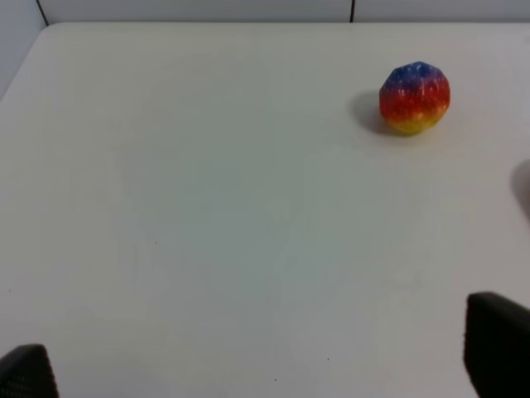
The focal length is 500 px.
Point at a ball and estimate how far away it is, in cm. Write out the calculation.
Location: (414, 99)
Opposite edges: (387, 79), (442, 116)
Size in the image = √((442 - 387)² + (116 - 79)²) = 66 px
Physical size ≈ 6.8 cm
Depth = focal length · physical size / size in the image = 500 · 6.8 / 66 = 51.5 cm
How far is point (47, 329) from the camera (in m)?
0.401
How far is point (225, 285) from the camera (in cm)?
42.6
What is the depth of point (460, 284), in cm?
42.2
